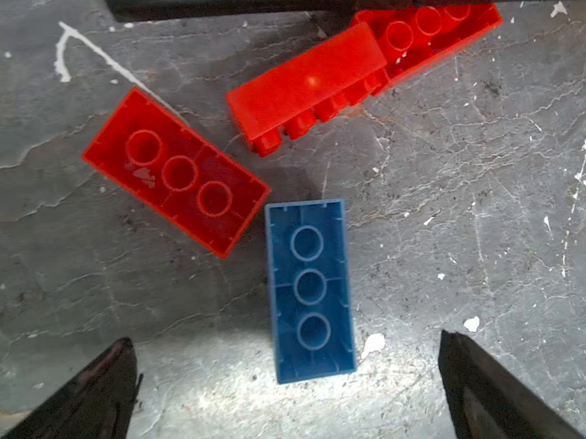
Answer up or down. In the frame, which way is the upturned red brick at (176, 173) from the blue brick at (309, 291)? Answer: up
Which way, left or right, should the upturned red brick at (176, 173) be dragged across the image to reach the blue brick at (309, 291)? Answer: right
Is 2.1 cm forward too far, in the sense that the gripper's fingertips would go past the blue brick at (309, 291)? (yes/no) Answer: no
